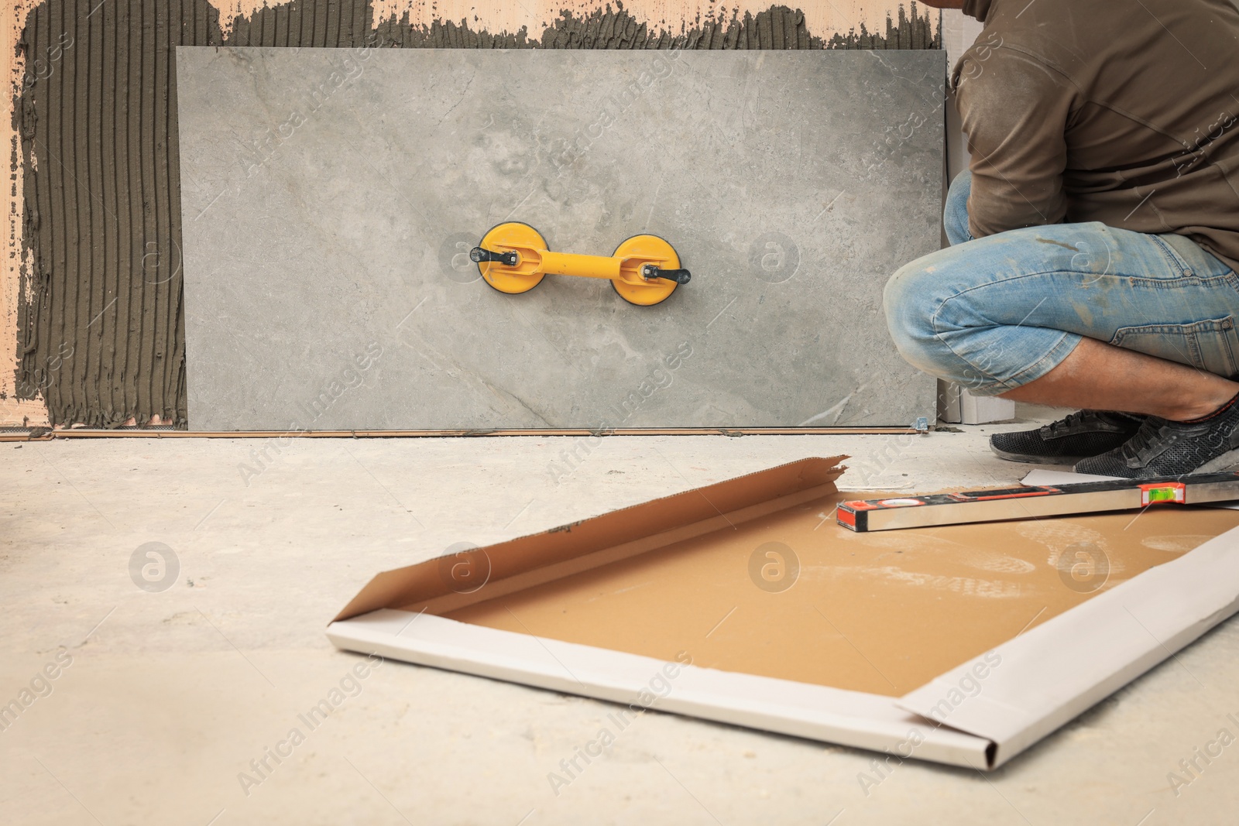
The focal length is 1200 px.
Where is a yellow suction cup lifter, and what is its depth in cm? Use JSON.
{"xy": [534, 262], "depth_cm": 195.4}
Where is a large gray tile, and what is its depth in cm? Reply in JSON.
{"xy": [586, 171], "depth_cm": 196.7}
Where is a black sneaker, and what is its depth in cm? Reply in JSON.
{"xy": [1069, 437], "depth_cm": 166.4}
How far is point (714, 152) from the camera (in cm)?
197.1
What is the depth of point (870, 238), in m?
1.995
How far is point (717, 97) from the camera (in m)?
1.964
